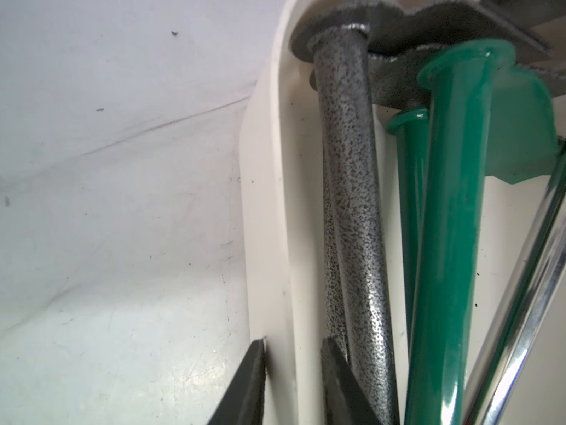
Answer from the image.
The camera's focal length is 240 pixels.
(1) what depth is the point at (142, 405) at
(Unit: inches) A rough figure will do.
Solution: About 5 in.
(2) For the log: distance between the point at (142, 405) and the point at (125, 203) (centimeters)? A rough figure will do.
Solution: About 10 cm.
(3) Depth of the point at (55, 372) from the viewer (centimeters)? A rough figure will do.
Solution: About 11 cm.
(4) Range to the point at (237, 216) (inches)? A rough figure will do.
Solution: About 5 in.
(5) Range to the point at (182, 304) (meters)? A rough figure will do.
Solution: About 0.13 m.
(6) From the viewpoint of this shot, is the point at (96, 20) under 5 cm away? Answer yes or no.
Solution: No.
